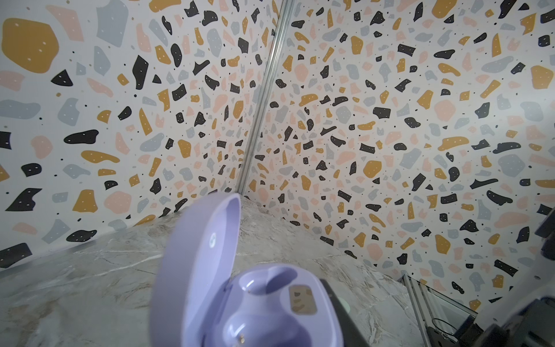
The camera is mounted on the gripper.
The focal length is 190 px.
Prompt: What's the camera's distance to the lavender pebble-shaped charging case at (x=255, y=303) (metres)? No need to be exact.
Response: It's 0.07 metres away.

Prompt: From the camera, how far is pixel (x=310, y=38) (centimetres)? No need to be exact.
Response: It's roughly 73 centimetres from the lens.

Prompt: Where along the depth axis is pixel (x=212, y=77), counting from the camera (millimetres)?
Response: I'd say 566 millimetres.

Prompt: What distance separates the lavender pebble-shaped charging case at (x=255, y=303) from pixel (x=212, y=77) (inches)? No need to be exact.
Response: 24 inches or so.

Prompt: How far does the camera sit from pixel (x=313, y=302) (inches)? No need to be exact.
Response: 3 inches.

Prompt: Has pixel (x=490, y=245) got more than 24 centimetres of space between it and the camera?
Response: Yes.

